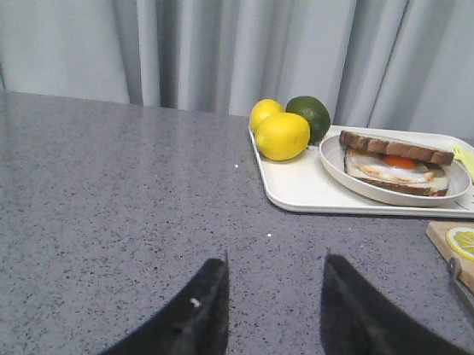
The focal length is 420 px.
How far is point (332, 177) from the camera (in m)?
0.546
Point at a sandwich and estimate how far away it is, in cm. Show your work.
Location: (397, 165)
Endpoints: (344, 154), (448, 177)
Size in pixels = √((448 - 344)² + (177 - 154)²) = 107 px
Real size ≈ 13.7 cm
Distance = focal length · real size / size in pixels = 420 · 13.7 / 107 = 53.8 cm
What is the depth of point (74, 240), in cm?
36.7
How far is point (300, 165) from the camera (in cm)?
56.4
